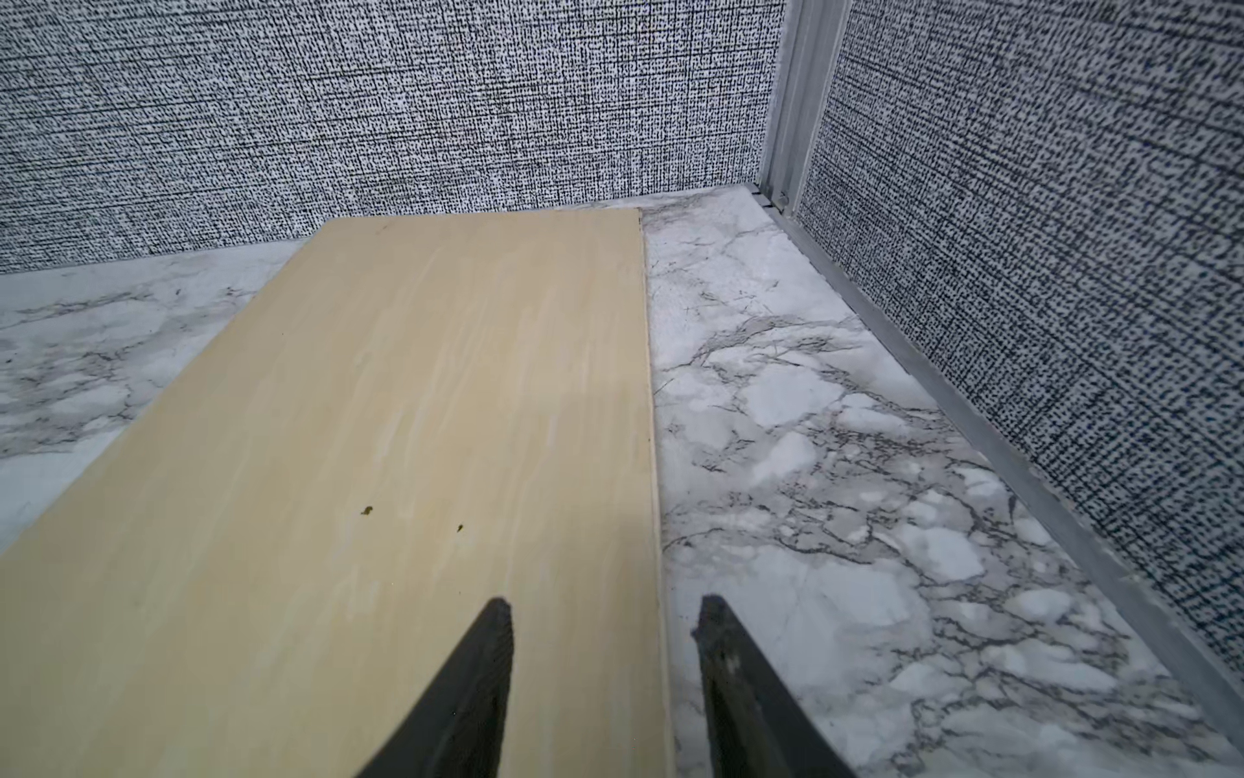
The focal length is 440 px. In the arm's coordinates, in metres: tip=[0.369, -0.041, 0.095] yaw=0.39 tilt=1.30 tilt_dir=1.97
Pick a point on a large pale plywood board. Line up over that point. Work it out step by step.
Large pale plywood board: pixel (235, 620)
Going straight down, the gripper lands at: (621, 721)
Gap right in the image: about -0.154 m
Gap up in the image: about 0.031 m
Image right, in the arm's axes = (cos(yaw), sin(yaw)) = (cos(0.39), sin(0.39)) = (0.925, 0.380)
Image up, in the arm's axes = (-sin(yaw), cos(yaw)) = (-0.380, 0.925)
Move = gap right * image right + gap up * image up = -0.154 * (0.925, 0.380) + 0.031 * (-0.380, 0.925) = (-0.154, -0.030) m
Target = tip + move = (0.369, -0.041) + (-0.154, -0.030) = (0.215, -0.071) m
Length of the move = sqrt((-0.154)^2 + (-0.030)^2) = 0.157 m
Lined up already (within 0.02 m)? 0.157 >= 0.02, so no
